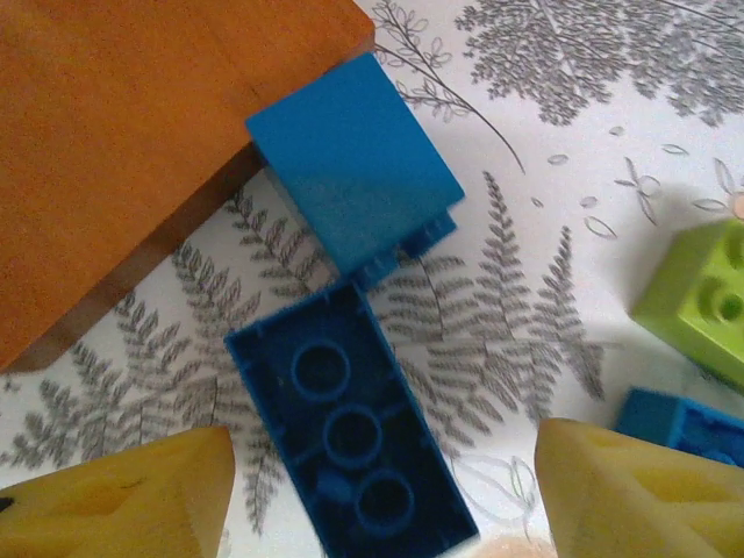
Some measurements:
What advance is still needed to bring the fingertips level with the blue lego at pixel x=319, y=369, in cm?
1.4cm
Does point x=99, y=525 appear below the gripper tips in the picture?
yes
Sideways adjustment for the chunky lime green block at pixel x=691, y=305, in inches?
right 3.0in
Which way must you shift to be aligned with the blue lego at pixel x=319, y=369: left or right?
left
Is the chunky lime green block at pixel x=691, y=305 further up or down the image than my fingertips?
up
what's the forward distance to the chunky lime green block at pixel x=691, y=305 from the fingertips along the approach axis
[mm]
29mm
